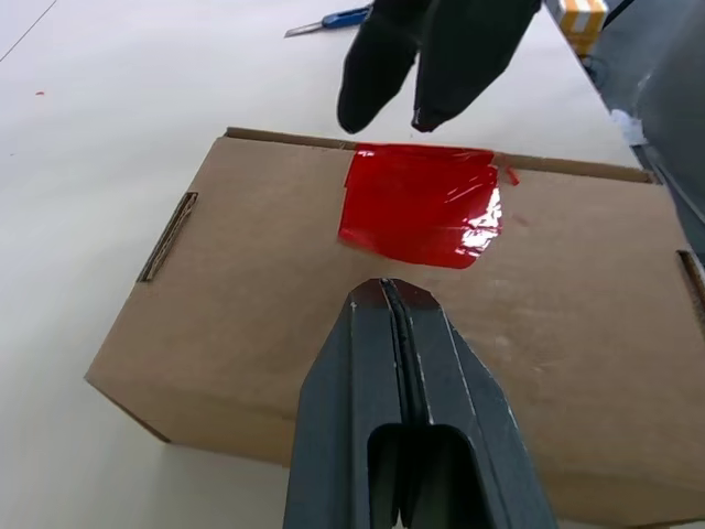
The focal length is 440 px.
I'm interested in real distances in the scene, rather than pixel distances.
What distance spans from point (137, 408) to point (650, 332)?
0.415 feet

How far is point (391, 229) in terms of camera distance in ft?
0.393

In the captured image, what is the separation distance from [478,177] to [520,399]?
0.068 metres

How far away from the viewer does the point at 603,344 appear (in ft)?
0.318

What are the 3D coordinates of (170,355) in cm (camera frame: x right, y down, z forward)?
(-4.2, 2.1, 10.1)

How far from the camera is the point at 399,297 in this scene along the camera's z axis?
82mm

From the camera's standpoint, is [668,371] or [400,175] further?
[400,175]

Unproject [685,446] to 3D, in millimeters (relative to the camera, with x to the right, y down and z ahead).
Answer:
(68, 37, 87)

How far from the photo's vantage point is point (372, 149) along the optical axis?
0.454ft

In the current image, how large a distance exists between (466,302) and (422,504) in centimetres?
5.4

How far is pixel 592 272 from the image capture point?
0.110 metres

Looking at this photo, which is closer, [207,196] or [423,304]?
[423,304]

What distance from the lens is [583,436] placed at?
86 mm

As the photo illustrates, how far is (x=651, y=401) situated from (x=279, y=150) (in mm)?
122

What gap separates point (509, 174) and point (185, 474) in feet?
0.468

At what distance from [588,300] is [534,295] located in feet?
0.042

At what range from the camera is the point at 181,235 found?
5.02 inches

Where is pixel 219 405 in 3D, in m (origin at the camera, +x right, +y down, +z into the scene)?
(-0.029, 0.030, 0.094)

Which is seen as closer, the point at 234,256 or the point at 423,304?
the point at 423,304

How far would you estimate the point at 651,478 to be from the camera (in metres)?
0.082

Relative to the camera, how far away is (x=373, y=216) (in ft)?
0.403
